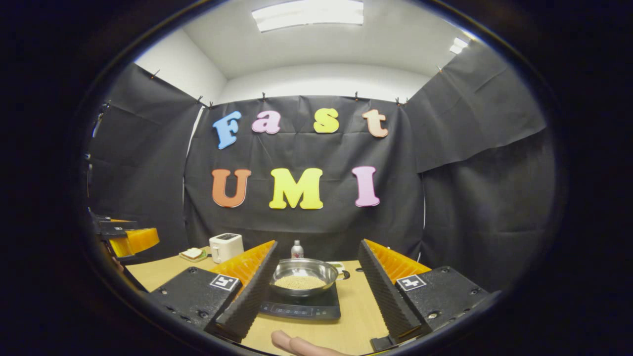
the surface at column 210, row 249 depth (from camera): 631 millimetres.
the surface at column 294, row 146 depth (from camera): 1179 millimetres.
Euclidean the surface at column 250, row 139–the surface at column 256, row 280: 1265 millimetres.
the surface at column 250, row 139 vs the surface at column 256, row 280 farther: The surface at column 250, row 139.
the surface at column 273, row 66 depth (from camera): 2196 millimetres.
